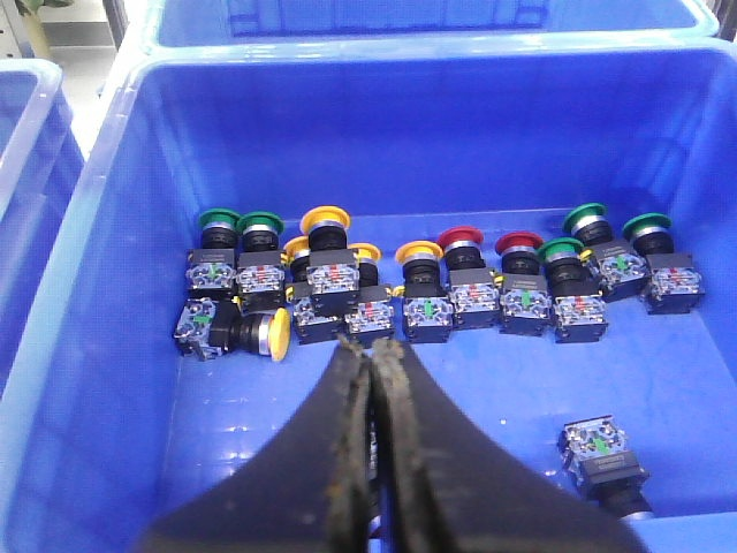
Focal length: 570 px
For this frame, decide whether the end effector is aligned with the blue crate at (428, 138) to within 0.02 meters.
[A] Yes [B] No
[B] No
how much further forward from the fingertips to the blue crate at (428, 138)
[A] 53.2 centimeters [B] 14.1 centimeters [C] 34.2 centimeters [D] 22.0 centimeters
[C] 34.2 centimeters
